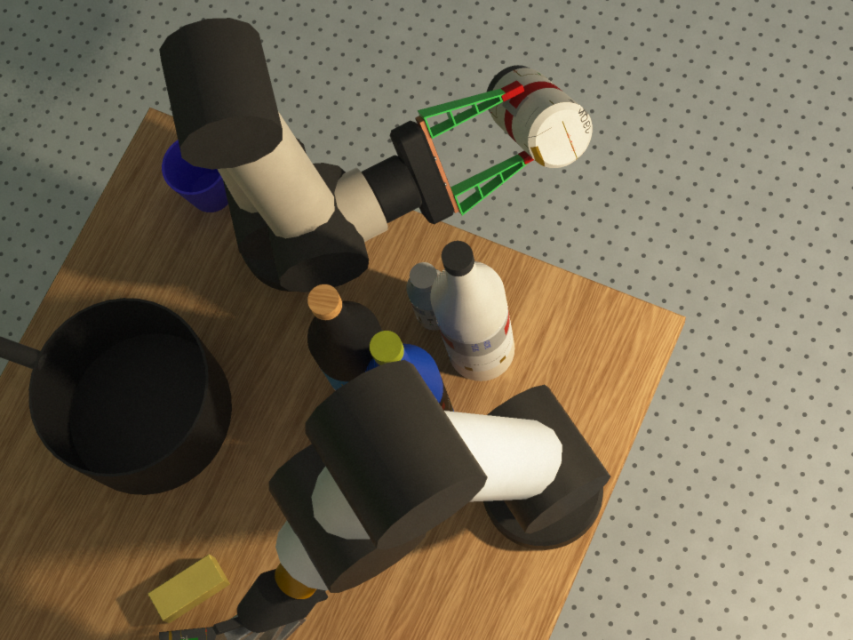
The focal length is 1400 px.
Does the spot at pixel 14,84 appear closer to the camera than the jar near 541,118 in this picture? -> No.
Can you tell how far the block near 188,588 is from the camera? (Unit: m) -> Somewhere near 1.52 meters.
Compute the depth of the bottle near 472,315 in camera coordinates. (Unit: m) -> 1.40 meters or so.
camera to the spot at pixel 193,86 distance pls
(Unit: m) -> The depth is 1.27 meters.
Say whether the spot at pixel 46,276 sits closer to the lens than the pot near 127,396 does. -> No.
